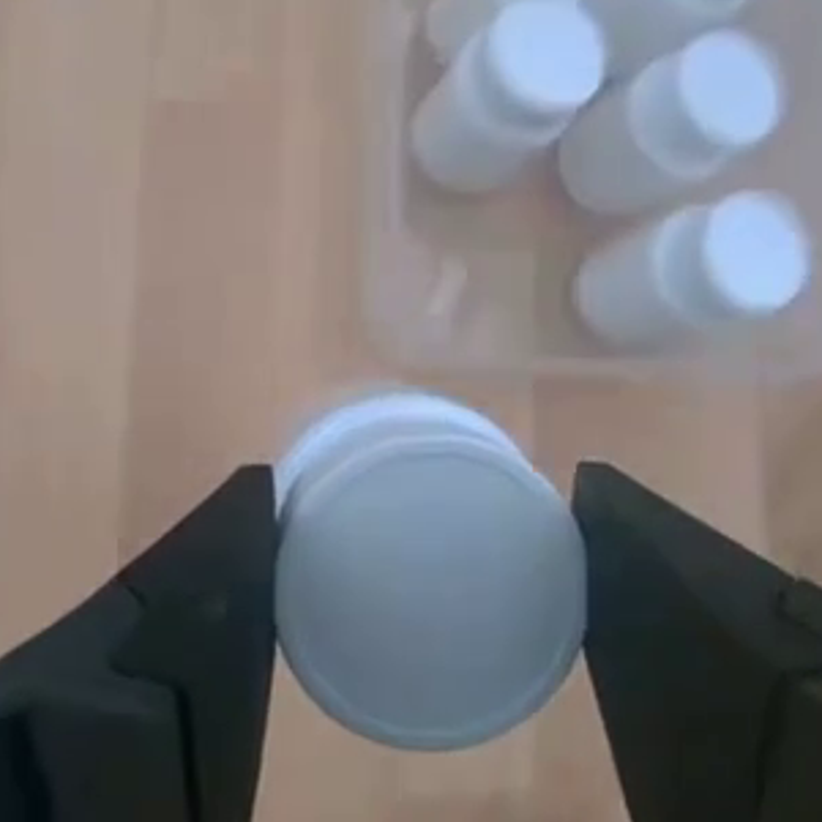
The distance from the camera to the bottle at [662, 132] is 10 inches.
